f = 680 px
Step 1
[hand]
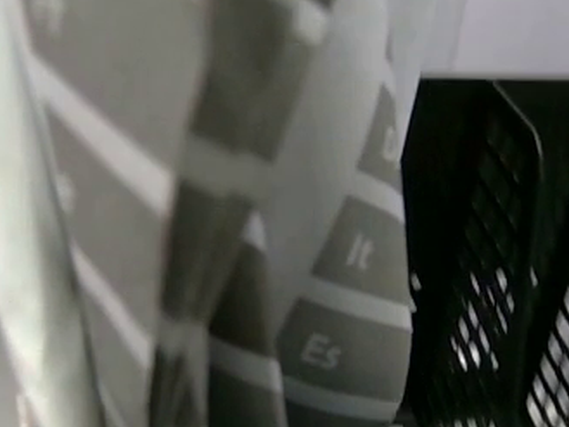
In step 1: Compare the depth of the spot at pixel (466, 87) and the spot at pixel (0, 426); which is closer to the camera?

spot at pixel (466, 87)

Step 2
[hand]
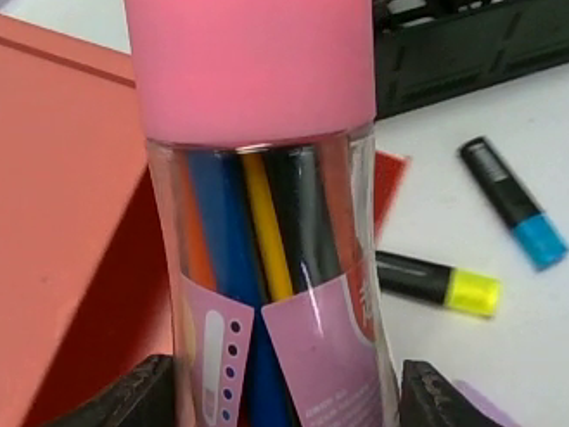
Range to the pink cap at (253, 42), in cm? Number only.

10.5

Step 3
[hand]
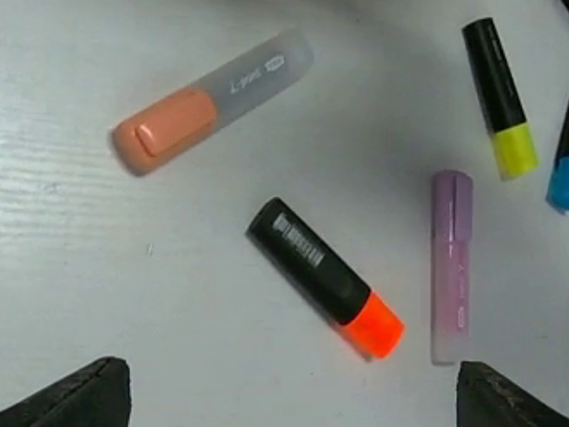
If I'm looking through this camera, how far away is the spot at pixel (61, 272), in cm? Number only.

28.8

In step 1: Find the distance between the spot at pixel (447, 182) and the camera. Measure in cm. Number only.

40.7

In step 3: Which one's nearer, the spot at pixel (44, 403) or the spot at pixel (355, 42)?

spot at pixel (44, 403)

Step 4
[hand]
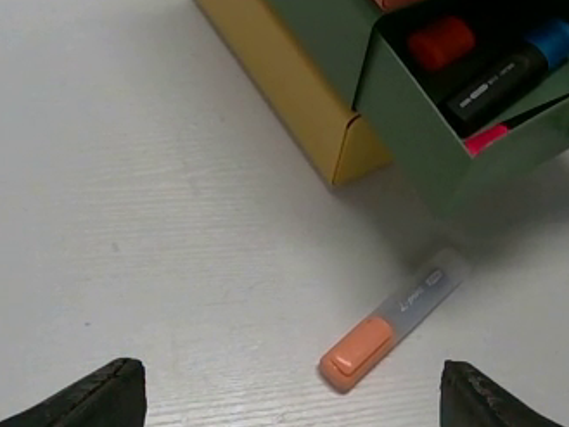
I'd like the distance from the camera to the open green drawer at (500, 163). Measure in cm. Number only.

33.5

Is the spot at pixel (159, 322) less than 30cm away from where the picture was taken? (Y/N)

N

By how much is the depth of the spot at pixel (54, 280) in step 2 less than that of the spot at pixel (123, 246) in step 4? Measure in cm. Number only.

18.8

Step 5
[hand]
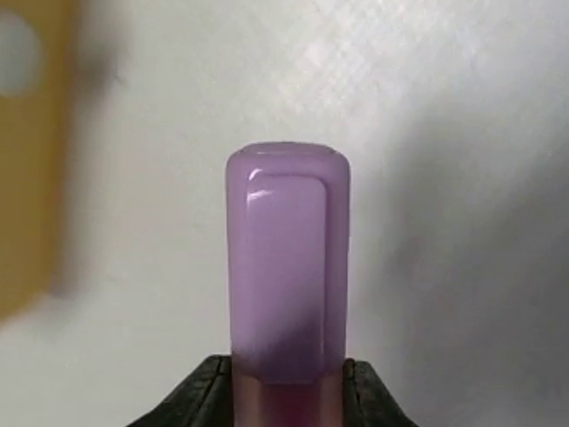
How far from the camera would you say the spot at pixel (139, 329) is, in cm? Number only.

25.4

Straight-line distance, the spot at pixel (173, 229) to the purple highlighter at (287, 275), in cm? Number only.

11.7

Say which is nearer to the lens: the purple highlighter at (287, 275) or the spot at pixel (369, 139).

purple highlighter at (287, 275)

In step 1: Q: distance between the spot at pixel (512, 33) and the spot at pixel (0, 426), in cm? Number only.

45.6

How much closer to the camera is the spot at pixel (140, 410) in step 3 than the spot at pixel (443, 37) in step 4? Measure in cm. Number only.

10.4

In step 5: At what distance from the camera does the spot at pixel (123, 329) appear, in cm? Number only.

25.7

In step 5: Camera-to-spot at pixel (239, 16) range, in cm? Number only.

21.7

